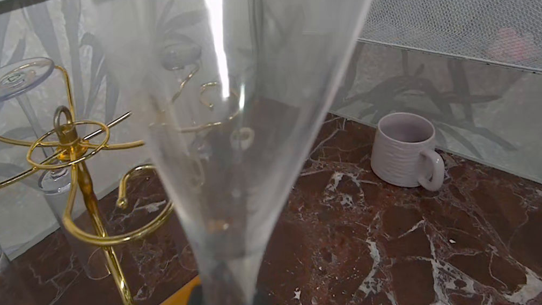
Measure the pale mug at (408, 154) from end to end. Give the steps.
Real size ≈ 12.2 cm
Edge pixels: (405, 186), (414, 114)
Size in the image = √((414 - 405)² + (186 - 114)²) = 73 px
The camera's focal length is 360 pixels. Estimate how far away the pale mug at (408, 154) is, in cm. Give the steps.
Distance from the camera = focal length · real size / size in the image = 360 · 12.2 / 73 = 60.2 cm
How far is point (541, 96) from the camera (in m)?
0.617
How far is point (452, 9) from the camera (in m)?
0.624
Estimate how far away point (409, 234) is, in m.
0.546
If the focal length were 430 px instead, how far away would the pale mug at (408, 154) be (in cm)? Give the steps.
Distance from the camera = focal length · real size / size in the image = 430 · 12.2 / 73 = 71.9 cm
